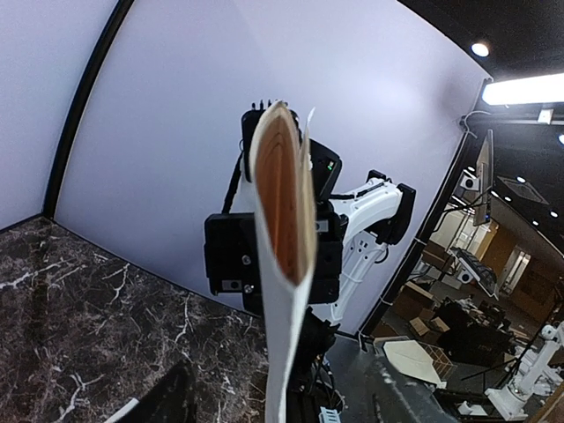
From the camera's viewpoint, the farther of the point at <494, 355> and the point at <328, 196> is the point at <494, 355>.
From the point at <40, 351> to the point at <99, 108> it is 61 cm.
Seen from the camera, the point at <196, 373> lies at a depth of 48 cm.
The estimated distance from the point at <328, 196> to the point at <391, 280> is 61 cm.
